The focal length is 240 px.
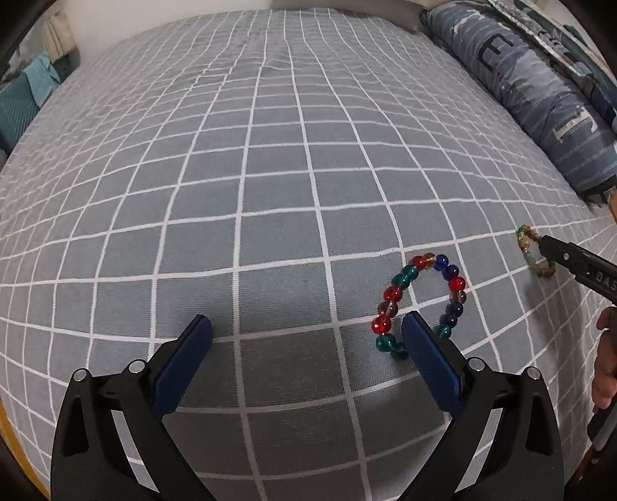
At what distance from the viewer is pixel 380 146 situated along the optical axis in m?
0.20

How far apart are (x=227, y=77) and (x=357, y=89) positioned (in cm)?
18.9

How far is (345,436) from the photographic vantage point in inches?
3.36

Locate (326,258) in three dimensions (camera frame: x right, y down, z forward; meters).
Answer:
(0.011, 0.003, 0.132)

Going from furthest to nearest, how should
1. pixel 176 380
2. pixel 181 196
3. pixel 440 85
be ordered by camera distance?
pixel 440 85 > pixel 181 196 > pixel 176 380

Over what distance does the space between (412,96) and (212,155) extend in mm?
323

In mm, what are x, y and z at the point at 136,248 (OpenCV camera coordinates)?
(-108, -3, 123)

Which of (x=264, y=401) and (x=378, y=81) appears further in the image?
(x=378, y=81)

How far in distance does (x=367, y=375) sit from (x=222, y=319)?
0.251 feet

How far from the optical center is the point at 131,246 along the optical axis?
0.405 ft

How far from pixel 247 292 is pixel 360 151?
14.9cm

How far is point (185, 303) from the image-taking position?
0.11m

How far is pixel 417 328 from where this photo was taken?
0.09m

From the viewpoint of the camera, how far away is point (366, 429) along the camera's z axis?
8.7cm

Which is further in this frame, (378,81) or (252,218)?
(378,81)

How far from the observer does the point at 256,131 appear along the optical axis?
19.0cm

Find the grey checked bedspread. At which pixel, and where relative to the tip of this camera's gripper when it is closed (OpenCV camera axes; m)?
(270,193), offset (-0.024, -0.075, 0.022)

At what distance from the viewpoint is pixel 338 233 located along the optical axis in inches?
5.55
